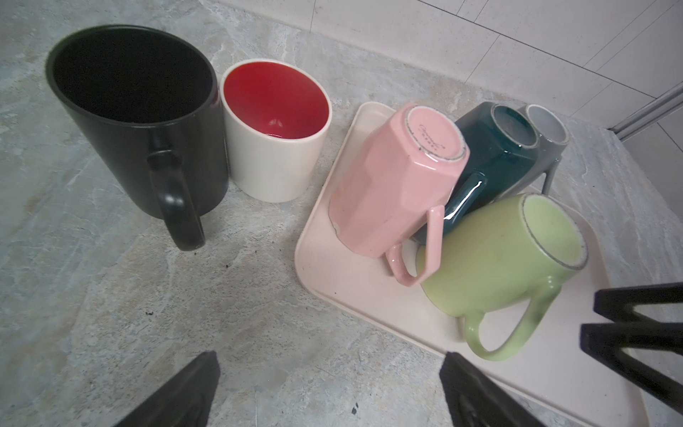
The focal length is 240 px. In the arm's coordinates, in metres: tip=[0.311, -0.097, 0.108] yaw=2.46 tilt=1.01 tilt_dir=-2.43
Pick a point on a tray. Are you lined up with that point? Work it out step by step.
Tray: pixel (333, 281)
Going straight down, the gripper lands at: (290, 370)
Gap right in the picture ~ 0.033 m
Gap up in the picture ~ 0.064 m
Picture right, in the arm's axes = (cos(yaw), sin(yaw)) = (cos(2.46), sin(2.46)) = (-0.777, 0.630)
Picture up, in the arm's axes = (-sin(yaw), cos(yaw)) = (-0.630, -0.777)
Move = gap right * picture right + gap up * picture up = 0.033 * (-0.777, 0.630) + 0.064 * (-0.630, -0.777) = (-0.066, -0.029) m
New position = tip + move = (0.311, -0.097) + (-0.066, -0.029) = (0.245, -0.126) m
Distance to move = sqrt((-0.066)**2 + (-0.029)**2) = 0.072 m
Lined up (within 0.02 m)? 0.072 >= 0.02, so no
